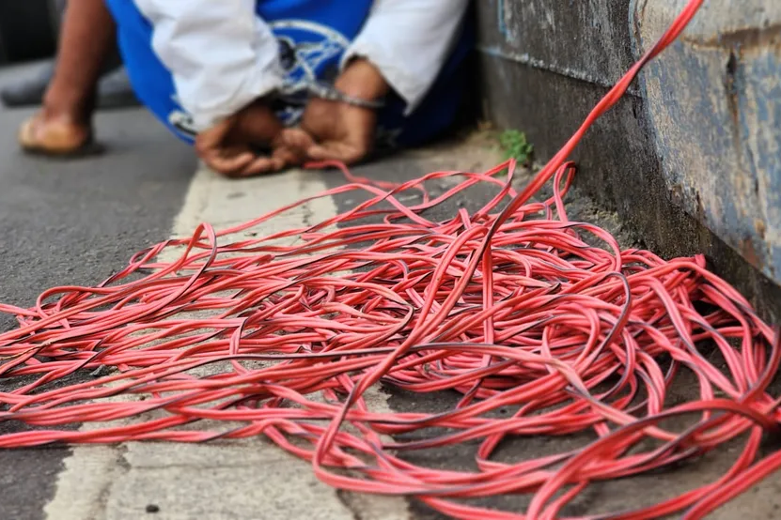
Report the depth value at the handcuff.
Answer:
140 centimeters
